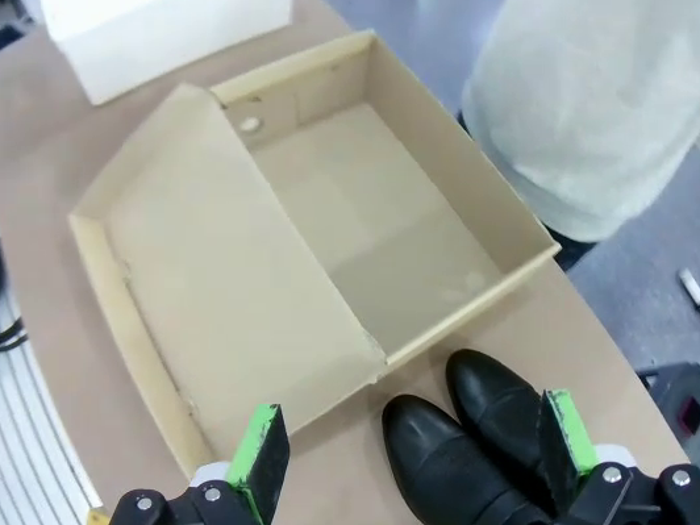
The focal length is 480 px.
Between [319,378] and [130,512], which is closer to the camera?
[130,512]

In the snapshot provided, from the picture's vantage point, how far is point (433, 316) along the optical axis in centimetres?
52.3

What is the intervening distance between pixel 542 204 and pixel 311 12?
48.0 centimetres

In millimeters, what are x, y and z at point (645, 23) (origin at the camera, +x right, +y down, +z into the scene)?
(297, -243, 374)

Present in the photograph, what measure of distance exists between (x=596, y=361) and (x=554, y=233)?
276 millimetres

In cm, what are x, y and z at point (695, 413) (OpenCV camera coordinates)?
(90.0, 40.3, 97.4)

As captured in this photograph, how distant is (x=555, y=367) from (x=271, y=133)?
1.461 feet

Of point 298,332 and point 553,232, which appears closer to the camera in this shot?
point 298,332

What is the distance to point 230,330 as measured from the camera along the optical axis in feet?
1.422

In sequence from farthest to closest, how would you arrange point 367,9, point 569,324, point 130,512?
point 367,9 > point 569,324 > point 130,512

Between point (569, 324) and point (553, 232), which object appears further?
point (553, 232)

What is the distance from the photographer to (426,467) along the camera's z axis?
0.416 meters

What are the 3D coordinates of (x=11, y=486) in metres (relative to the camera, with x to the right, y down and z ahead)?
(-0.482, 0.314, 0.497)

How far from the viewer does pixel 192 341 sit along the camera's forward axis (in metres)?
0.454

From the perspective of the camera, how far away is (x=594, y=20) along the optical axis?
0.424m

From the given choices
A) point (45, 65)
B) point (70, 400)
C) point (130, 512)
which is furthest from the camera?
point (45, 65)

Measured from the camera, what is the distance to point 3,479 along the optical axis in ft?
1.637

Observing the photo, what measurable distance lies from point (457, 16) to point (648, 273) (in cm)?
155.4

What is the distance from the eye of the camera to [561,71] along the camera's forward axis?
0.502 meters

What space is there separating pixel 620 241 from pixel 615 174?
1.280m

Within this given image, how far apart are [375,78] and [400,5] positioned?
193.4 centimetres

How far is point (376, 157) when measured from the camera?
59.3 centimetres

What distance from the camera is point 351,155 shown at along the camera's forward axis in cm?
59.2
